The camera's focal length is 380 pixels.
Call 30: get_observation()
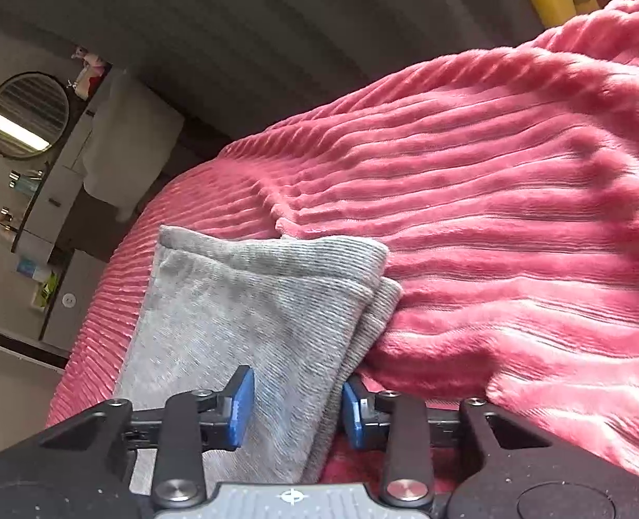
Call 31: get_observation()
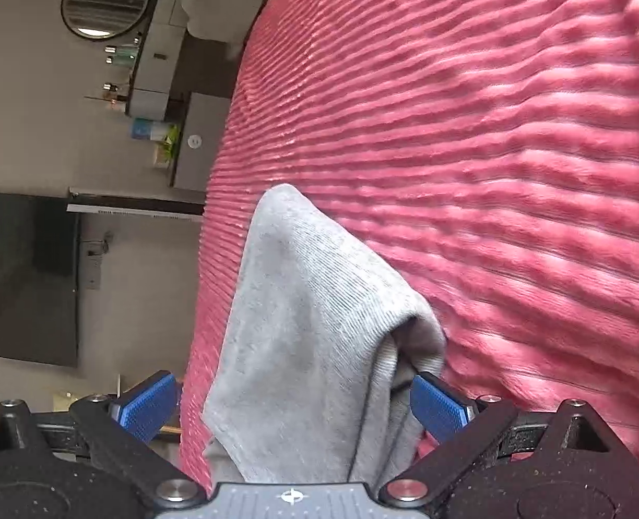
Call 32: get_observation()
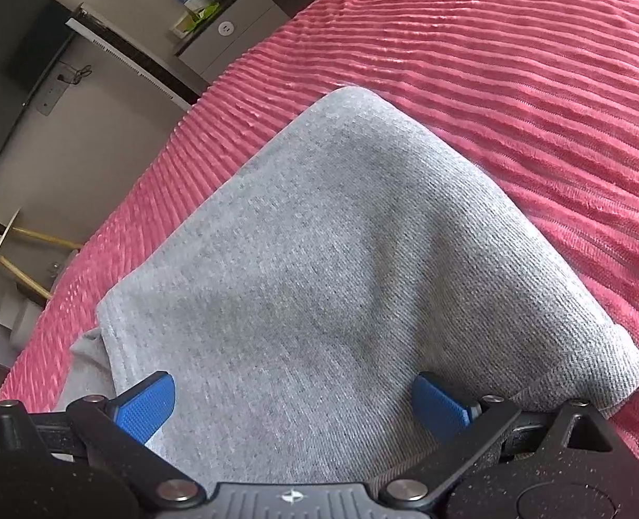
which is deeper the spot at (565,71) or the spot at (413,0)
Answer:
the spot at (413,0)
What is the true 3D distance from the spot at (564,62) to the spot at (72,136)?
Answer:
2.037 m
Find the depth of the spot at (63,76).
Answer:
1.427 m
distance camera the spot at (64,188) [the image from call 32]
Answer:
1.746 m
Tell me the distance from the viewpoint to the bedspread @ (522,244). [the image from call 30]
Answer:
0.134 m
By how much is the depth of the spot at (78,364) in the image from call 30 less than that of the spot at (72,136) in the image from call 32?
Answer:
1.105 m
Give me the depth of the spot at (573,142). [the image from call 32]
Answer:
0.174 m
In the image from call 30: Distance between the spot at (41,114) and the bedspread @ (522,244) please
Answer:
1.995 m
